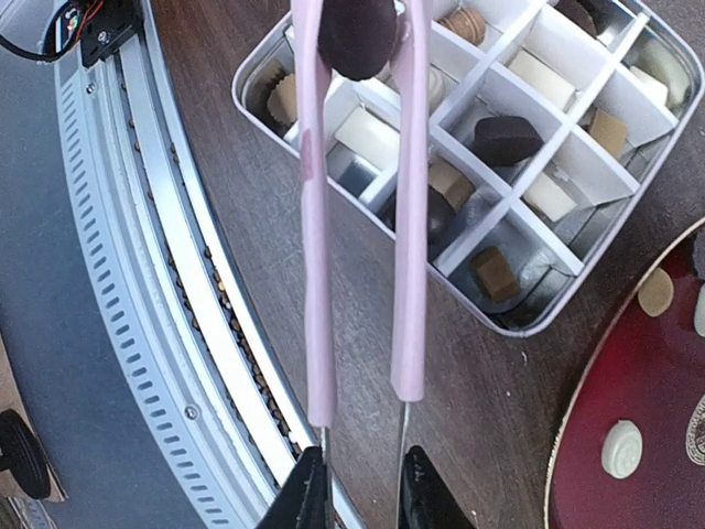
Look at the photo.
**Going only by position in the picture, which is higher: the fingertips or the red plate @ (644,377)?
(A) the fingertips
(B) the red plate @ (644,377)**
(B) the red plate @ (644,377)

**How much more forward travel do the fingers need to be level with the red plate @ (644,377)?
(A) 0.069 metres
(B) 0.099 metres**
(A) 0.069 metres

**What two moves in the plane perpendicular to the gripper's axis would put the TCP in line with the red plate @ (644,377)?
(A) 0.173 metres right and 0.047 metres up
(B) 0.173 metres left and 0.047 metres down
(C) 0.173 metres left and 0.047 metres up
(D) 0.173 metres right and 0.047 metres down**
(D) 0.173 metres right and 0.047 metres down

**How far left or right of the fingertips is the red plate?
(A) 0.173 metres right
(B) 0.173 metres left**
(A) 0.173 metres right

